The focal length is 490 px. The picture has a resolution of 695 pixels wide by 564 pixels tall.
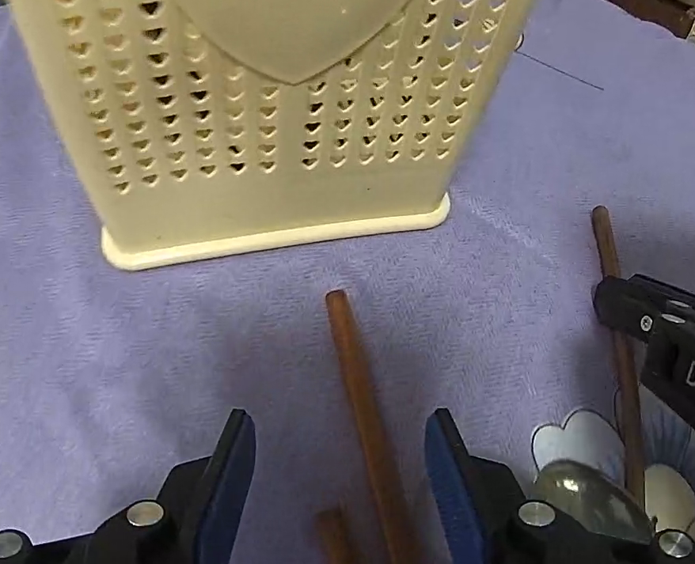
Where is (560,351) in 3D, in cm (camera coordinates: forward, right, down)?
(16.2, 7.7, 2.5)

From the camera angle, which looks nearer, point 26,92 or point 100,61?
point 100,61

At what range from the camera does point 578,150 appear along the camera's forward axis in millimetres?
228

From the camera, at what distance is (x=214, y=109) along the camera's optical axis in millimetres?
118

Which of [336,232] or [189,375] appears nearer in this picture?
[189,375]

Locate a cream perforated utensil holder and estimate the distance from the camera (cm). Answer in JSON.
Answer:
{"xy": [276, 47], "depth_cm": 10.5}

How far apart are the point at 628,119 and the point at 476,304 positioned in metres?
0.189

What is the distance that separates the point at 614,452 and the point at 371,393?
0.291 ft

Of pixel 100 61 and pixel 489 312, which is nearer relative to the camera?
pixel 100 61

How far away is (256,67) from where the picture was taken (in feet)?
0.356

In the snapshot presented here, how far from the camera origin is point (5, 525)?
106mm

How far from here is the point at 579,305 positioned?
0.174m

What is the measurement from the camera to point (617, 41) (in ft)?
1.054

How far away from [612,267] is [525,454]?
0.093m

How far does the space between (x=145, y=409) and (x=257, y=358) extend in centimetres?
3.9

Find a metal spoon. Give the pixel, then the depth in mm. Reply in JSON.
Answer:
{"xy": [593, 502], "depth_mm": 120}

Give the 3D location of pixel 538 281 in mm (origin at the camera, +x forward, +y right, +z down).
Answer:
(178, 74, -1)

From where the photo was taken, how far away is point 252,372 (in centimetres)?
14.6

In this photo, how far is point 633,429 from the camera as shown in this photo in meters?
0.148
